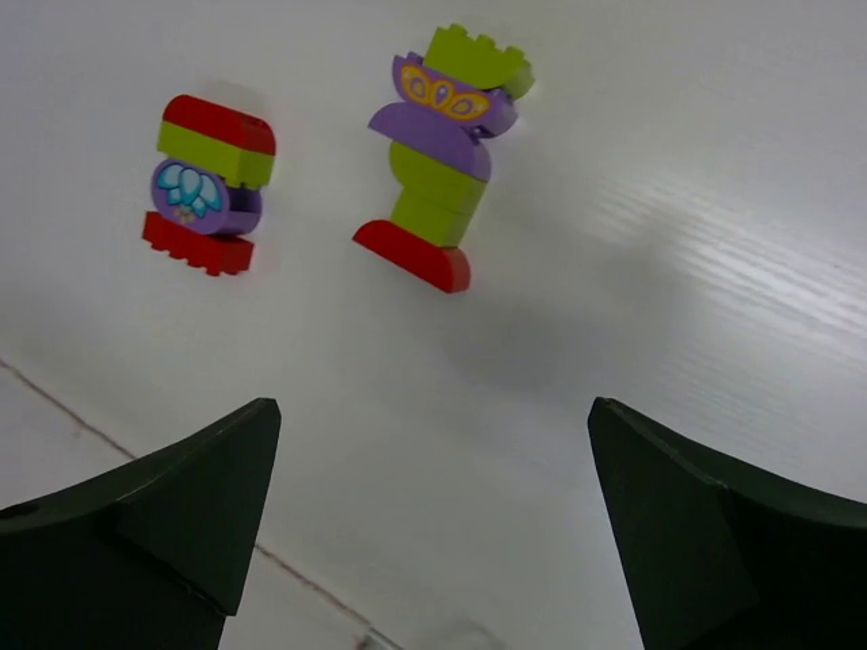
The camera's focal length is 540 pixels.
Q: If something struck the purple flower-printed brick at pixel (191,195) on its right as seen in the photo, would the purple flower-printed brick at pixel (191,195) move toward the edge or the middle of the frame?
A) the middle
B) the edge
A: B)
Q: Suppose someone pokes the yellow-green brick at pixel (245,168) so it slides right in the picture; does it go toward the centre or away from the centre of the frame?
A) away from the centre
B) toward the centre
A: B)
